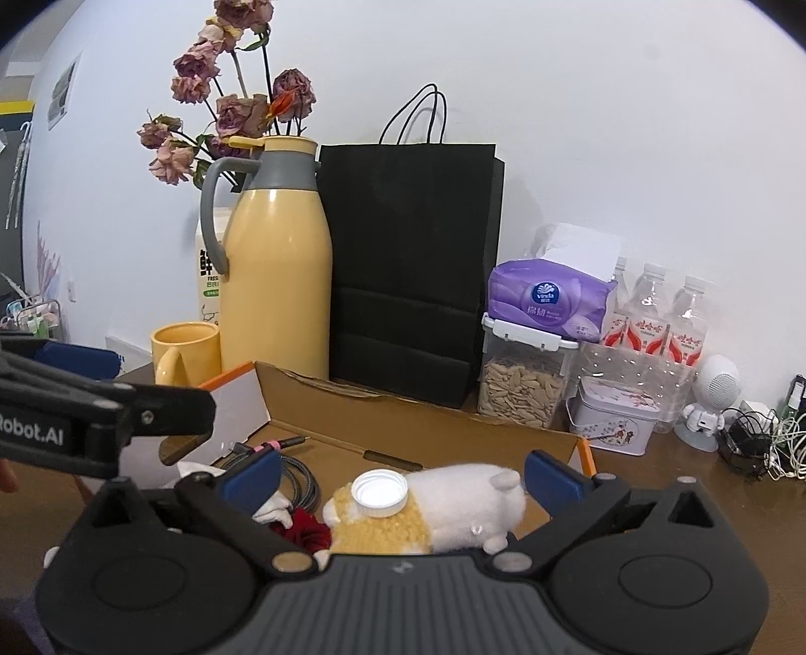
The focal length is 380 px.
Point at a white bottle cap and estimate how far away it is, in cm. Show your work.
Position in the image: (379, 493)
Opposite edges: (351, 493), (407, 493)
Apparent size = 407 - 351 = 56 px
True size ~ 3.0 cm
Depth = focal length * true size / apparent size = 380 * 3.0 / 56 = 20.4 cm
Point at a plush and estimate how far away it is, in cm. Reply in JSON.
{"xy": [454, 509], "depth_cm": 19.5}
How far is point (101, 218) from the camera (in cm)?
86.6
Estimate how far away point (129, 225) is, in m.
0.811
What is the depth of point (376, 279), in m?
0.478
